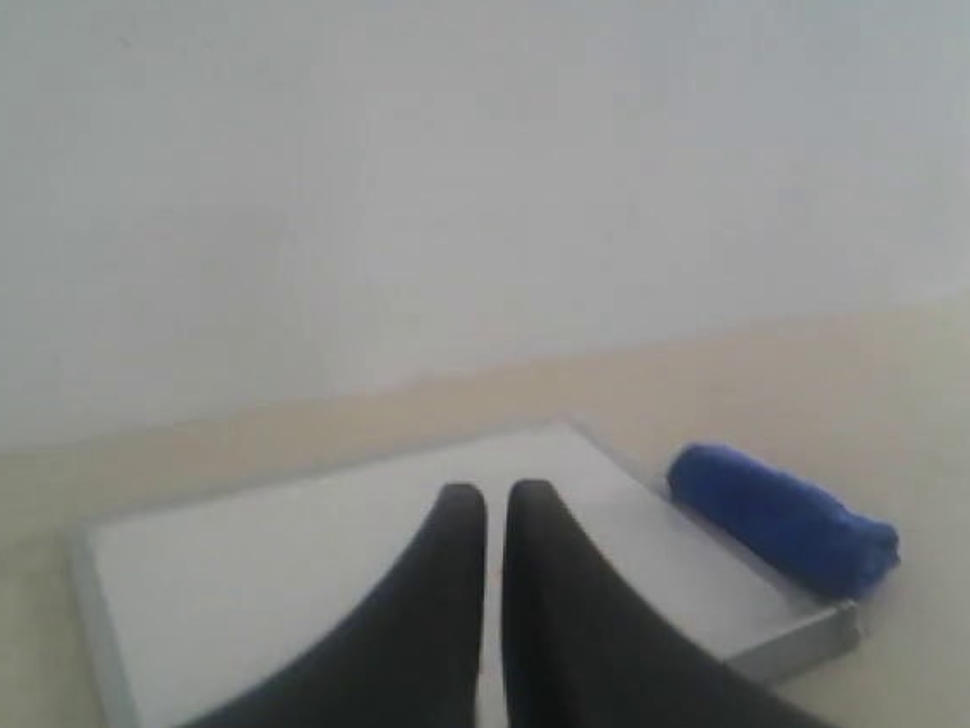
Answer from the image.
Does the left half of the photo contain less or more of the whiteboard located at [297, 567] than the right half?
more
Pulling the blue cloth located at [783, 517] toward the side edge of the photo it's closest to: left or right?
right
